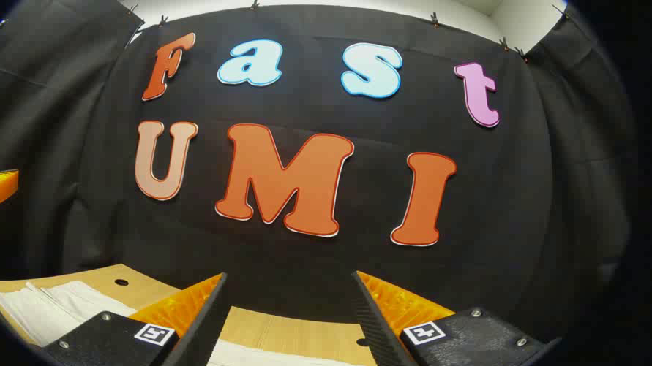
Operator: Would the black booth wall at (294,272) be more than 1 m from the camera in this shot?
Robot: no
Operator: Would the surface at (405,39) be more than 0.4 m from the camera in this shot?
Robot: yes
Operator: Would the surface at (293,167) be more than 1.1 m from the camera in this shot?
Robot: no
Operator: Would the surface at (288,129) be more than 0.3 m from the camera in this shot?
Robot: yes
